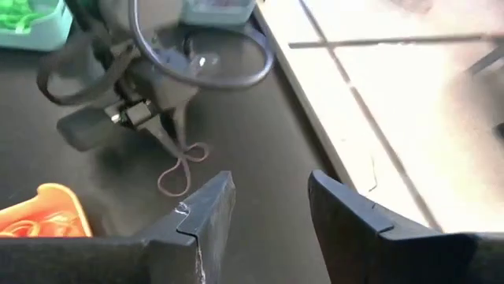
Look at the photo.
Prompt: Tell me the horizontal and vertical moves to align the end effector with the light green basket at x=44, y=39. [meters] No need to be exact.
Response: Left 0.29 m and up 0.07 m.

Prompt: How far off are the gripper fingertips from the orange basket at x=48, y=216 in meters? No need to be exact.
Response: 0.27 m.

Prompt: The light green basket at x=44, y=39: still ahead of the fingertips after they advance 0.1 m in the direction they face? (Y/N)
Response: Y.

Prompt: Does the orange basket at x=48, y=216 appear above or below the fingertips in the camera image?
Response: Below.

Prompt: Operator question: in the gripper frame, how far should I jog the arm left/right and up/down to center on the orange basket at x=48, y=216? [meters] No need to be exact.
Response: Left 0.22 m and down 0.11 m.

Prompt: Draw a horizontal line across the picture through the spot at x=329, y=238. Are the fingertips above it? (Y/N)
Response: Y.

